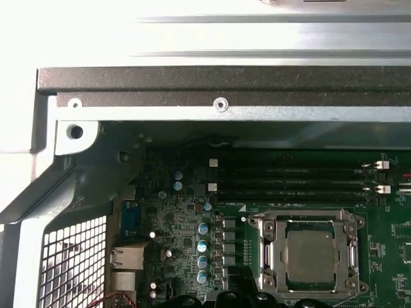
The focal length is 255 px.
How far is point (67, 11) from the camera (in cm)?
27.1
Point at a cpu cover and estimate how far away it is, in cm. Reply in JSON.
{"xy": [273, 253], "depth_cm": 21.4}
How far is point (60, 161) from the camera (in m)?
0.092
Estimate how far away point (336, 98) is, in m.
0.084
